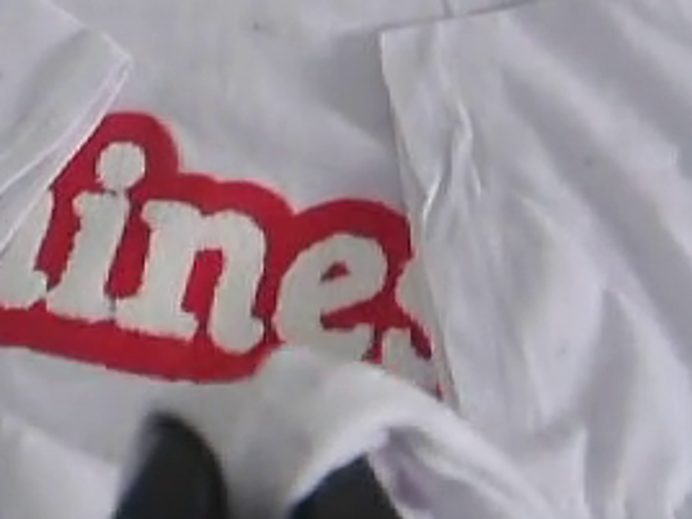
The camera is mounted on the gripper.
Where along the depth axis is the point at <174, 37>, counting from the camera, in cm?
43.9
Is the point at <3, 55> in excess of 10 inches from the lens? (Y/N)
Y.
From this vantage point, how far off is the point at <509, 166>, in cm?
40.2
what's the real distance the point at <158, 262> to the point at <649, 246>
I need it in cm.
15.5
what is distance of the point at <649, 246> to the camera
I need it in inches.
15.0
